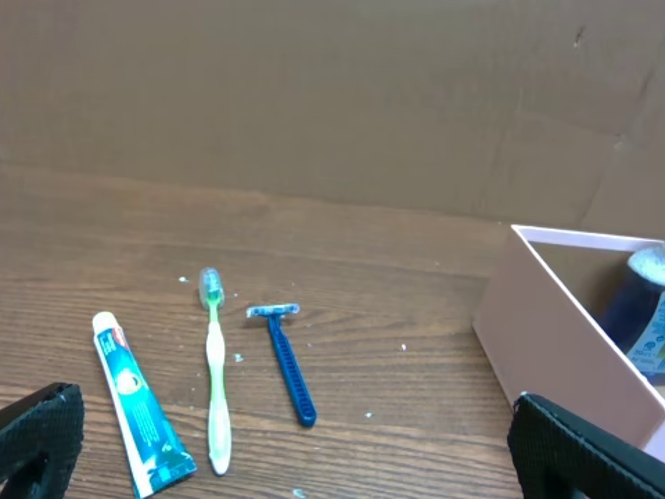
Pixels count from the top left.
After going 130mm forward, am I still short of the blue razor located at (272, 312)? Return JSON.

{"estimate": true}

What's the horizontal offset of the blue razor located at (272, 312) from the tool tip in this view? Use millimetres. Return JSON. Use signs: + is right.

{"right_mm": -17}

